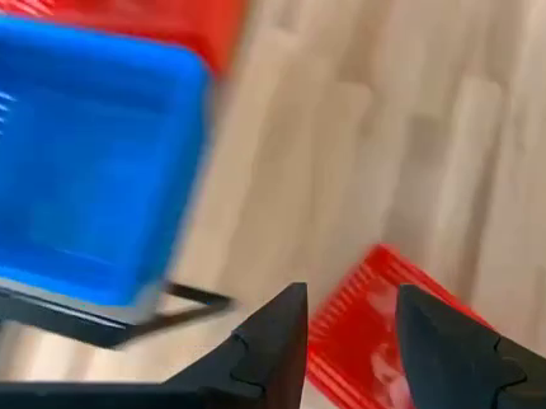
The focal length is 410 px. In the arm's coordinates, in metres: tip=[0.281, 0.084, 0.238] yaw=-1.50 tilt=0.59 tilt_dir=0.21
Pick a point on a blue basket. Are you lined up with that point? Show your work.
Blue basket: at (57, 108)
Where the gripper would land: (362, 322)
Error right in the image ~ -0.184 m
Error up in the image ~ 0.125 m
Image right, in the arm's axes = (cos(yaw), sin(yaw)) = (cos(-1.50), sin(-1.50)) = (0.071, -0.997)
Image up, in the arm's axes = (-sin(yaw), cos(yaw)) = (0.997, 0.071)
Move = error right * image right + error up * image up = -0.184 * (0.071, -0.997) + 0.125 * (0.997, 0.071) = (0.112, 0.192) m
New position = tip + move = (0.281, 0.084) + (0.112, 0.192) = (0.393, 0.276) m
Distance to move = sqrt(0.112**2 + 0.192**2) = 0.222 m
Lined up (within 0.02 m)? 0.222 >= 0.02, so no
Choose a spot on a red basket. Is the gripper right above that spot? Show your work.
Red basket: at (357, 375)
Where the gripper would land: (362, 322)
Error right in the image ~ -0.005 m
Error up in the image ~ -0.044 m
Image right, in the arm's axes = (cos(yaw), sin(yaw)) = (cos(-1.50), sin(-1.50)) = (0.071, -0.997)
Image up, in the arm's axes = (-sin(yaw), cos(yaw)) = (0.997, 0.071)
Move = error right * image right + error up * image up = -0.005 * (0.071, -0.997) + (-0.044) * (0.997, 0.071) = (-0.044, 0.002) m
New position = tip + move = (0.281, 0.084) + (-0.044, 0.002) = (0.237, 0.086) m
Distance to move = sqrt((-0.044)**2 + 0.002**2) = 0.044 m
Lined up (within 0.02 m)? 0.044 >= 0.02, so no
